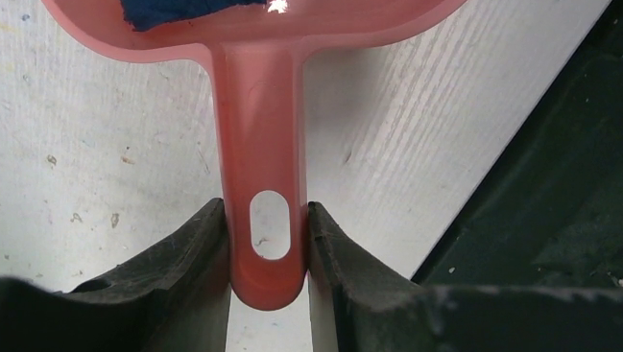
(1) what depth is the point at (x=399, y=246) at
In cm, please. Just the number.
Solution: 20.7
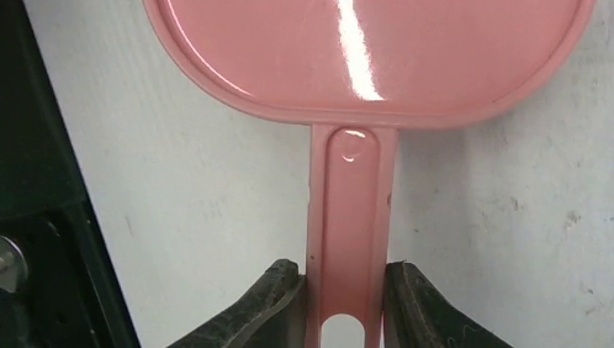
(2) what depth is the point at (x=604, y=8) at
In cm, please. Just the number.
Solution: 16.5
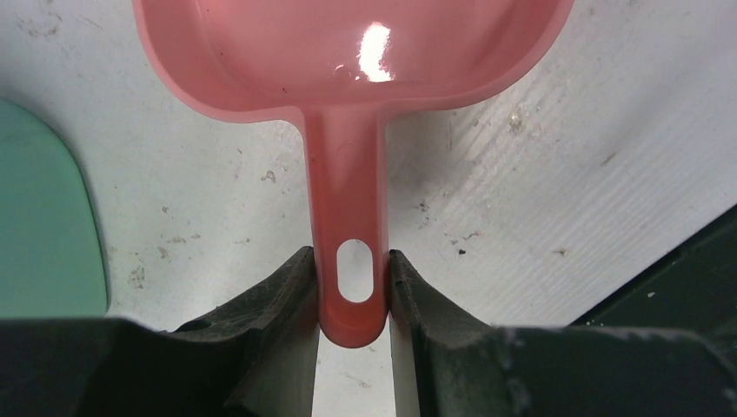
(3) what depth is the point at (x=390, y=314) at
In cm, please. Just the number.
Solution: 8.2
